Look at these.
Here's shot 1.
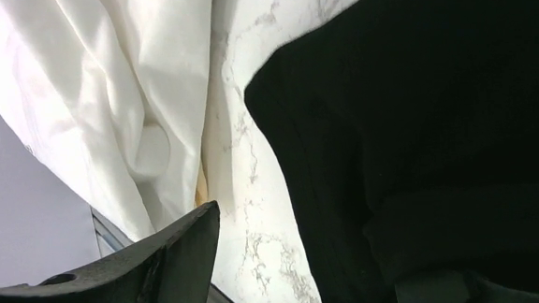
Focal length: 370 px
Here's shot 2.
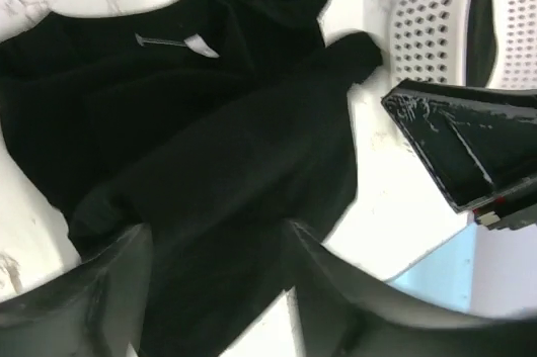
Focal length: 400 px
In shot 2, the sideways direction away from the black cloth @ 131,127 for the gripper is right.
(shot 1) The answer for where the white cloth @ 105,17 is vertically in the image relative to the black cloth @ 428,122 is up.
